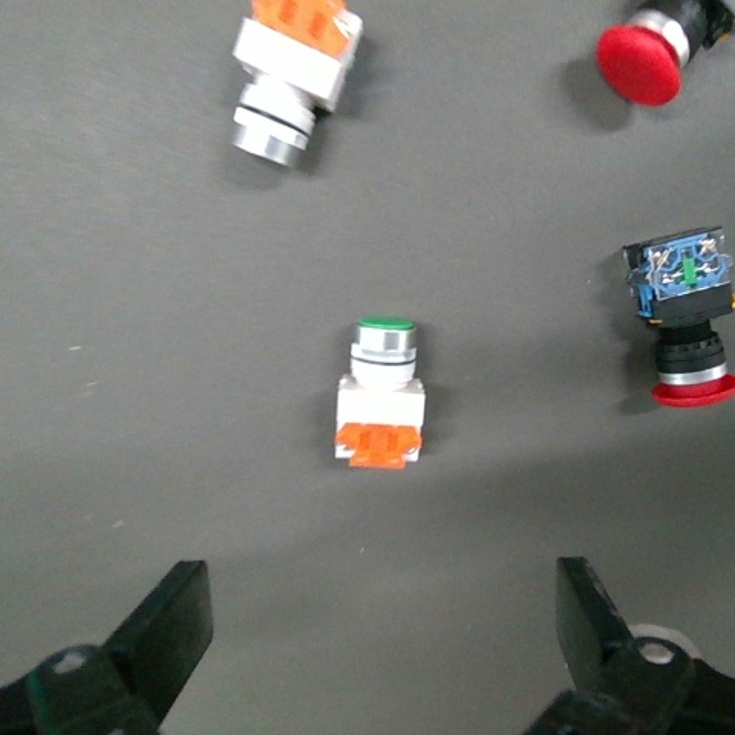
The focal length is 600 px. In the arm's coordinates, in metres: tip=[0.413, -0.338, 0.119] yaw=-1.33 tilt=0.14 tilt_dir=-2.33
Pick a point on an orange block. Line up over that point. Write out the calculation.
Orange block: at (378, 444)
Going straight down, the gripper lands at: (381, 471)
Offset right in the image ≈ -0.001 m
Offset up in the image ≈ 0.013 m
Image right, in the arm's axes = (cos(yaw), sin(yaw)) = (cos(-1.33), sin(-1.33)) = (0.238, -0.971)
Image up, in the arm's axes = (-sin(yaw), cos(yaw)) = (0.971, 0.238)
Move = offset right × image right + offset up × image up = -0.001 × (0.238, -0.971) + 0.013 × (0.971, 0.238) = (0.012, 0.004) m
Target = tip + move = (0.413, -0.338) + (0.012, 0.004) = (0.425, -0.334) m
Length of the move = √(0.012² + 0.004²) = 0.013 m
Lined up to begin with (within 0.02 m)? 0.013 < 0.02, so yes
